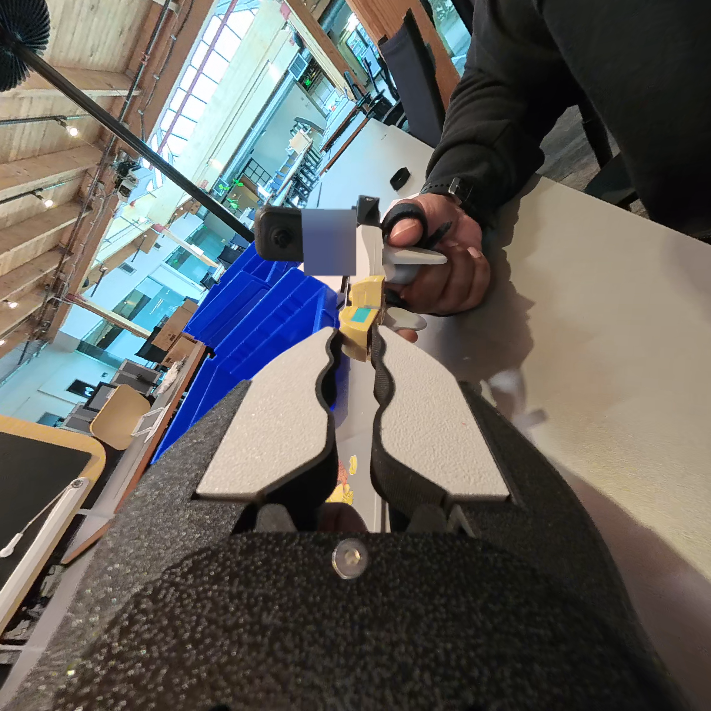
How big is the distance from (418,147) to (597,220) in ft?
2.753

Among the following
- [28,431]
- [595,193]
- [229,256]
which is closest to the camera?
[595,193]

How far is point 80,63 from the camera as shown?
3528 mm

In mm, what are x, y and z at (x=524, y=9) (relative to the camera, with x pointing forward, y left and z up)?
(240, -136, 278)

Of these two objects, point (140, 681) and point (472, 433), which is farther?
point (472, 433)

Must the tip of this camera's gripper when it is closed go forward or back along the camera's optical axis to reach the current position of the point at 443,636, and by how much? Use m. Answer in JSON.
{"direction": "back", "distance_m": 0.102}

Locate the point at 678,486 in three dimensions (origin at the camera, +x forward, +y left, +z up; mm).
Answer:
(128, -138, -56)

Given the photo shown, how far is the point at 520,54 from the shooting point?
264 mm

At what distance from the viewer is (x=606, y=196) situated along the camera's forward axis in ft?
1.178

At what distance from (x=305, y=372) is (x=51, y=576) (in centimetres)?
415.8

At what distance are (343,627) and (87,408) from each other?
282.9cm

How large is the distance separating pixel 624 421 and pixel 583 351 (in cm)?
4.9

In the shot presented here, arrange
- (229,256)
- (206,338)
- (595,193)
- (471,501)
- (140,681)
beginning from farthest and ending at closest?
(229,256)
(206,338)
(595,193)
(471,501)
(140,681)

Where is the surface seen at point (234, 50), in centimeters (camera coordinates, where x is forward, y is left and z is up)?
(498.6, 201.5, 509.7)

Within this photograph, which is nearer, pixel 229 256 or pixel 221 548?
pixel 221 548

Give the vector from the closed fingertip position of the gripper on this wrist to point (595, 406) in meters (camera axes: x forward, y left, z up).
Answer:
(0.021, -0.133, -0.039)

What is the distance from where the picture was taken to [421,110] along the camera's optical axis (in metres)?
0.798

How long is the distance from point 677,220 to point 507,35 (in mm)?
216

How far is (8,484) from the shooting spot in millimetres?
401

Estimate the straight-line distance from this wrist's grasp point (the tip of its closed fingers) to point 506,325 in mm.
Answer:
153

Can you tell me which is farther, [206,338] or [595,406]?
[206,338]

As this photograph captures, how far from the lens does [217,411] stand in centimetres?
8.3

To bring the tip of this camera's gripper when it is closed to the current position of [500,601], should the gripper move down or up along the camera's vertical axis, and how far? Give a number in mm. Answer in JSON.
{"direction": "down", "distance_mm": 47}

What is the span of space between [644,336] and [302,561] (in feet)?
0.689

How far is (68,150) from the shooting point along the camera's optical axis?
4396 millimetres

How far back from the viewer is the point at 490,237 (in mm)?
310

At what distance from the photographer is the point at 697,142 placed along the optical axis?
0.172 metres
